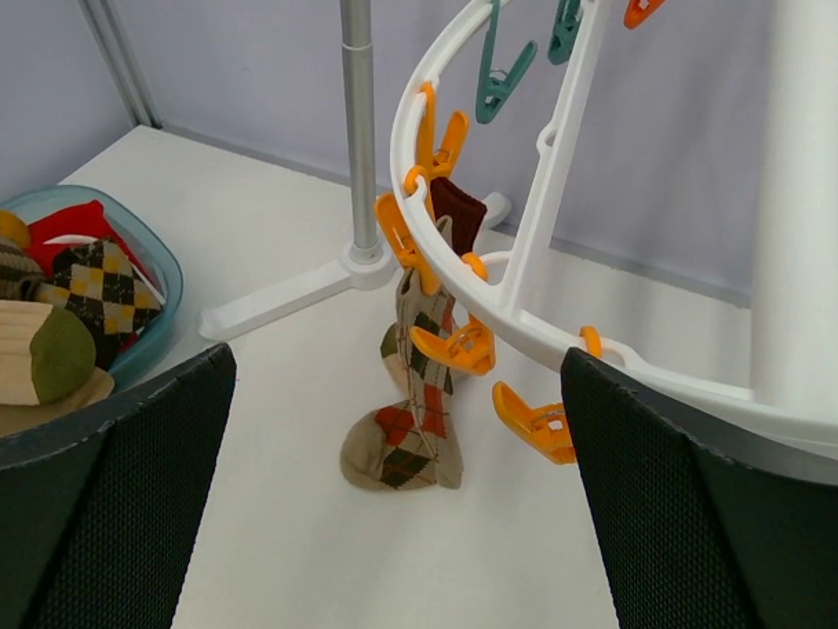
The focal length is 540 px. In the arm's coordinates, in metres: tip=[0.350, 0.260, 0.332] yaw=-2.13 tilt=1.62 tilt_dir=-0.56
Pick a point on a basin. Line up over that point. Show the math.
Basin: at (157, 300)
Spot straight below the gripper: (413, 621)
Error right in the image: about -0.218 m
Error up in the image: about 0.224 m
Image right, in the arm's axes = (cos(yaw), sin(yaw)) = (cos(-2.13), sin(-2.13)) = (-0.531, -0.848)
Image up, in the arm's axes = (-sin(yaw), cos(yaw)) = (0.848, -0.531)
Move = error right * image right + error up * image up = -0.218 * (-0.531, -0.848) + 0.224 * (0.848, -0.531) = (0.306, 0.066) m
Target = tip + move = (0.350, 0.260) + (0.306, 0.066) = (0.656, 0.326) m
Distance to move = sqrt(0.306^2 + 0.066^2) = 0.313 m
Lined up before the move (within 0.02 m)? 0.313 >= 0.02, so no
